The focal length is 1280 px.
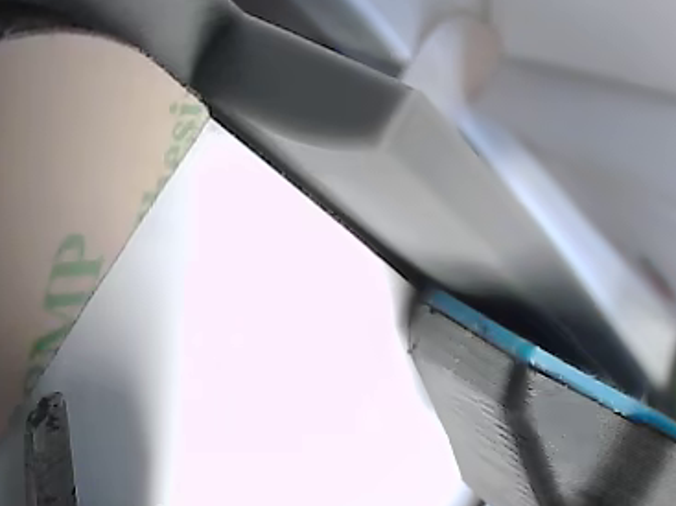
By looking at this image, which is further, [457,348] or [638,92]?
[638,92]

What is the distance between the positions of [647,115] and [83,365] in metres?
0.22

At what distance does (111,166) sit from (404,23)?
7.82 inches

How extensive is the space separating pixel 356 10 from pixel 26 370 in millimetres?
191

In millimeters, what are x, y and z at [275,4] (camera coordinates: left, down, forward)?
(14, -57, 287)

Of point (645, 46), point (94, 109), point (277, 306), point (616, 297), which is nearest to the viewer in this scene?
point (94, 109)

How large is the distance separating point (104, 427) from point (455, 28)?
207mm

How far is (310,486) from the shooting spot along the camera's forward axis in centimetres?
15.1

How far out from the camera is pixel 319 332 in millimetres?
138

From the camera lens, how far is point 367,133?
10.6cm

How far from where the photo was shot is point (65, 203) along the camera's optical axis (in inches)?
3.98

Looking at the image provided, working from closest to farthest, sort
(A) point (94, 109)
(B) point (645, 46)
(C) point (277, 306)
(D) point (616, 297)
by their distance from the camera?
1. (A) point (94, 109)
2. (C) point (277, 306)
3. (B) point (645, 46)
4. (D) point (616, 297)

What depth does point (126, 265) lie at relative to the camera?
111 mm

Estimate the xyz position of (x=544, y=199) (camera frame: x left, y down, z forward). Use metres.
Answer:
(-0.060, -0.016, 0.367)

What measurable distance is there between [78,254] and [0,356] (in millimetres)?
11

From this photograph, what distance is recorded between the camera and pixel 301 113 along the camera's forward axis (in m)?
0.11

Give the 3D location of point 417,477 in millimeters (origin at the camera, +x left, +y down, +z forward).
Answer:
(-11, 31, 172)

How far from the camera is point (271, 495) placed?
0.478 feet

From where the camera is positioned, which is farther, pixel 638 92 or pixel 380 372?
pixel 638 92

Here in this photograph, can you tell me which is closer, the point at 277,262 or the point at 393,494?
the point at 277,262

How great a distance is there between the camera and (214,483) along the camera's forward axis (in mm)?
136

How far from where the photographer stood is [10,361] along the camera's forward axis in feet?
0.34

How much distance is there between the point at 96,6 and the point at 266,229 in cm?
3.0
